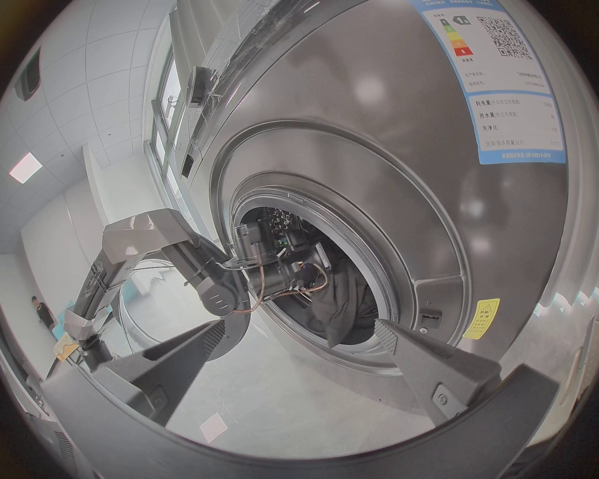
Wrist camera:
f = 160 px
<question>Which is farther from the spot the photo was taken from, the point at x=423, y=211 or the point at x=300, y=335?</question>
<answer>It's the point at x=300, y=335.</answer>
<question>camera to the point at x=379, y=223 distance pls</question>
<answer>About 4.6 inches.</answer>
<question>How far does the point at x=322, y=108 lie from the point of view of this shot?</question>
<answer>The depth is 3.6 inches.</answer>
<question>From the camera's point of view, how much farther is the point at x=357, y=227 than the point at x=404, y=191?</question>
<answer>By about 1.8 inches.</answer>
<question>what depth is the point at x=291, y=365 at</question>
<answer>I'd say 21.7 inches.</answer>
<question>Between the point at x=379, y=223 and the point at x=404, y=191, how far is it?</question>
<answer>I get 1.3 inches.</answer>
<question>What's the straight distance from the point at x=300, y=335 over to the point at x=291, y=365?</question>
<answer>I get 12.7 inches.</answer>
